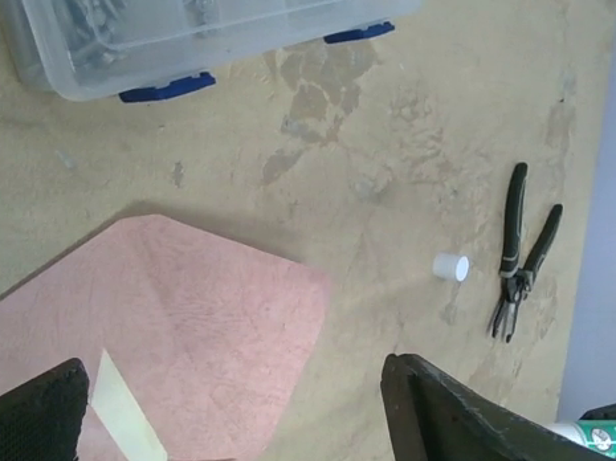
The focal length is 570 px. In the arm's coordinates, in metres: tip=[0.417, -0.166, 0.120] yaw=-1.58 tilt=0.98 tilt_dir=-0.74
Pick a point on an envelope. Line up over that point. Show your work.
Envelope: pixel (186, 314)
Where the gripper would land: (60, 296)
Gap right in the image: about 0.061 m
Gap up in the image: about -0.018 m
Image right, in the arm's axes = (cos(yaw), sin(yaw)) = (cos(-1.58), sin(-1.58)) = (-0.009, -1.000)
Image up, in the arm's axes = (-sin(yaw), cos(yaw)) = (1.000, -0.009)
Move = gap right * image right + gap up * image up = 0.061 * (-0.009, -1.000) + (-0.018) * (1.000, -0.009) = (-0.019, -0.061) m
New position = tip + move = (0.417, -0.166) + (-0.019, -0.061) = (0.398, -0.227) m
Length of the move = sqrt((-0.019)^2 + (-0.061)^2) = 0.064 m
Already lined up (within 0.02 m)? 0.064 >= 0.02, so no
